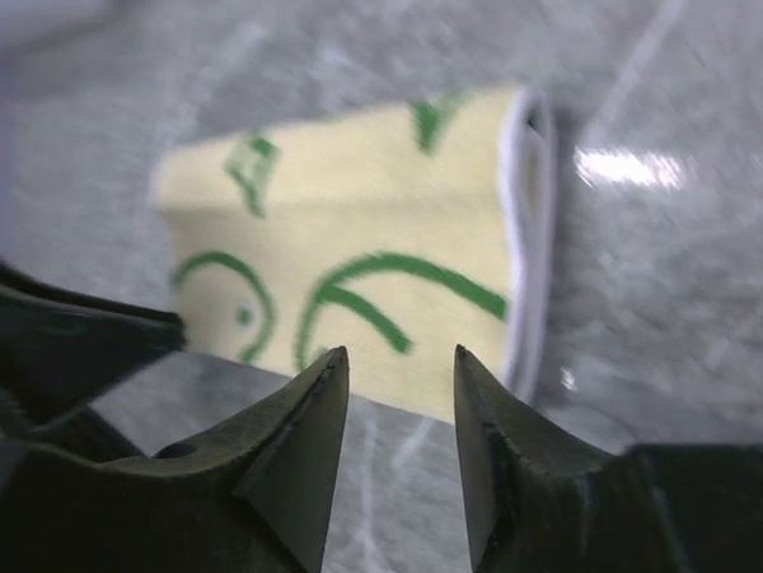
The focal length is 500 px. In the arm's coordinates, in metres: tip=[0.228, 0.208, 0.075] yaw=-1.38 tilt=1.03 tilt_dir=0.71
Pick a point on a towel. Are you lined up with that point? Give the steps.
Towel: pixel (385, 232)
Spot straight below the gripper: (481, 348)
Gap right in the image ≈ -0.048 m
Gap up in the image ≈ 0.046 m
Image right, in the arm's axes = (cos(yaw), sin(yaw)) = (cos(-1.38), sin(-1.38)) = (0.190, -0.982)
Image up, in the arm's axes = (-sin(yaw), cos(yaw)) = (0.982, 0.190)
Move = gap right × image right + gap up × image up = -0.048 × (0.190, -0.982) + 0.046 × (0.982, 0.190) = (0.036, 0.056) m
Target = tip + move = (0.228, 0.208) + (0.036, 0.056) = (0.264, 0.264) m
Distance to move = √(0.036² + 0.056²) = 0.067 m
Lined up (within 0.02 m)? 0.067 ≥ 0.02, so no
